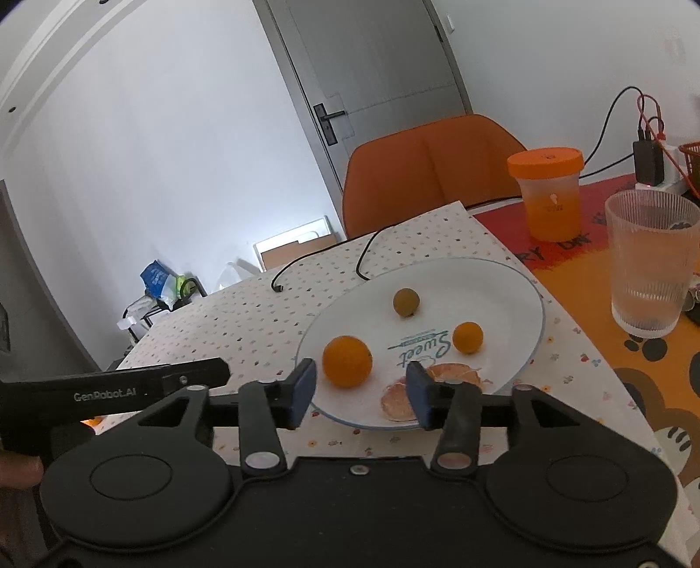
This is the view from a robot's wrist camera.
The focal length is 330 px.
The orange-lidded cup: which way does the olive-green round fruit near [406, 302] have to move to get there, right or left?
Right.
Would a finger opening of 6 centimeters be too small for the olive-green round fruit near [406, 302]? True or false?
False.
For reaching the orange-lidded cup, does the olive-green round fruit near [406, 302] go up or down in the picture?
Up.
Which way, up or down in the image, would the white plate near [503, 297] have to slide to end up at the orange-lidded cup?
Up.
